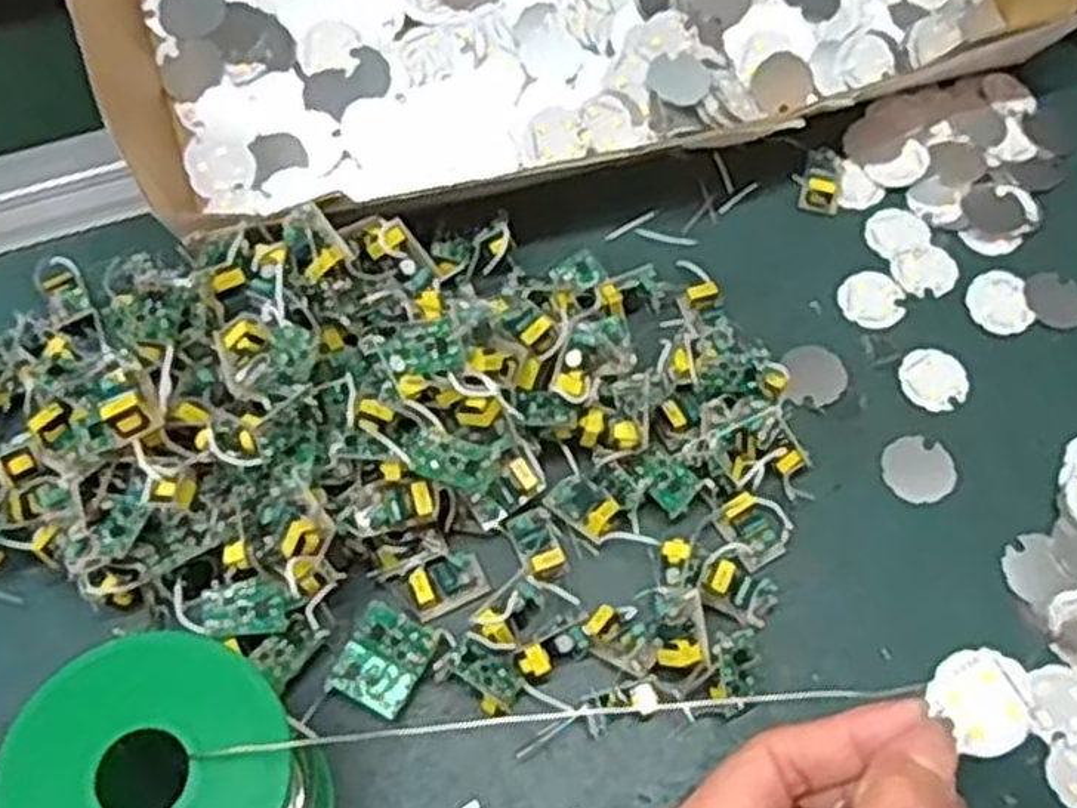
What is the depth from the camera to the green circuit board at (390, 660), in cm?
33.7
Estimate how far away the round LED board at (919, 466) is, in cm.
38.0
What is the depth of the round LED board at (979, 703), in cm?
26.2
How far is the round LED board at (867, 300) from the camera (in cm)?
41.1
